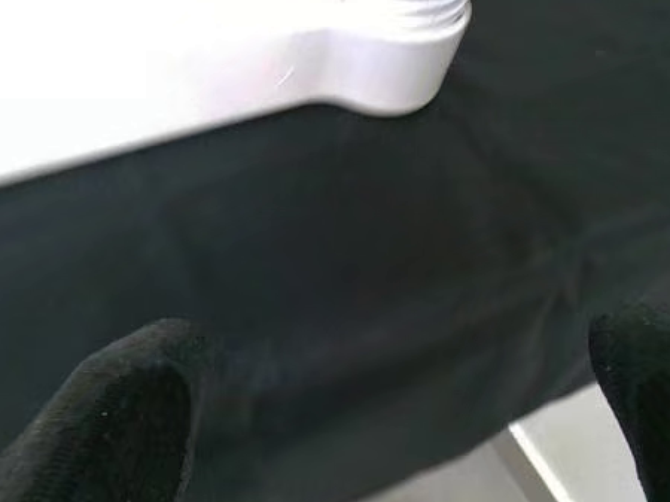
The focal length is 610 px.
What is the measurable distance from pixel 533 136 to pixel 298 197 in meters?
0.114

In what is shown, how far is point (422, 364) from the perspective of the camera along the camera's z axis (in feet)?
0.702

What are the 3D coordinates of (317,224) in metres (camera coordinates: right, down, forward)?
(-0.006, -0.009, 0.214)

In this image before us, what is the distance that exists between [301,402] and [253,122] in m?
0.105

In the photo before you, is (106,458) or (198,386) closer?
(106,458)

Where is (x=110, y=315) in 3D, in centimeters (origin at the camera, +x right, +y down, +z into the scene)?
(-6.6, 1.9, 18.2)

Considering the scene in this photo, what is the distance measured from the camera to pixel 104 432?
7.0 centimetres

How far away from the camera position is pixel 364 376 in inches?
8.00

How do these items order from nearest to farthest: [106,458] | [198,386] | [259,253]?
[106,458] < [198,386] < [259,253]

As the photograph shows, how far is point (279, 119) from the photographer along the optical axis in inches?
9.23

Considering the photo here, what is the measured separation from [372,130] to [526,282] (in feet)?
0.275

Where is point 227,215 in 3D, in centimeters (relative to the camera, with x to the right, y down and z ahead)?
(-3.6, -1.2, 20.8)

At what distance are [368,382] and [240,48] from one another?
0.122 meters

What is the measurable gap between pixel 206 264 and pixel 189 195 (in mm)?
27

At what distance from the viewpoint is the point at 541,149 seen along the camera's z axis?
260 mm

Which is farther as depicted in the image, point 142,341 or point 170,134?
point 170,134

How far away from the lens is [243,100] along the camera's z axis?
21.7 centimetres

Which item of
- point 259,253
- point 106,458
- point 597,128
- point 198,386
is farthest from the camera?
point 597,128

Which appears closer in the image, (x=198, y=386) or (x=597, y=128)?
(x=198, y=386)

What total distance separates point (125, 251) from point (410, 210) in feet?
0.328

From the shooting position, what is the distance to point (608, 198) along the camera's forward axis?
253 mm

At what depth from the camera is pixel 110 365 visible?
0.079 metres

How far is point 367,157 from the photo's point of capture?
0.771 ft
